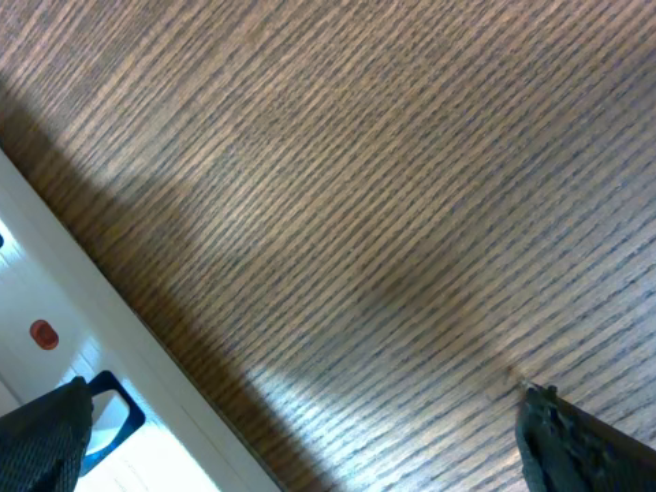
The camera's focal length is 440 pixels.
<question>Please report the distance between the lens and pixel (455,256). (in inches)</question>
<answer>Roughly 4.0 inches</answer>
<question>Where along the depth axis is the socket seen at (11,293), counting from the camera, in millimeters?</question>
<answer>Roughly 99 millimeters</answer>
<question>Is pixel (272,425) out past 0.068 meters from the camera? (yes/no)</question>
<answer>Yes</answer>
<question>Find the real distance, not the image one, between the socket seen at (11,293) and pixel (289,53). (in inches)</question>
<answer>Roughly 3.4 inches</answer>
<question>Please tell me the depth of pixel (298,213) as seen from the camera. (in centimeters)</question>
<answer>Roughly 10.8 centimeters</answer>
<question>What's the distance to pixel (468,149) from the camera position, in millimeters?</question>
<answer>Roughly 99 millimeters</answer>
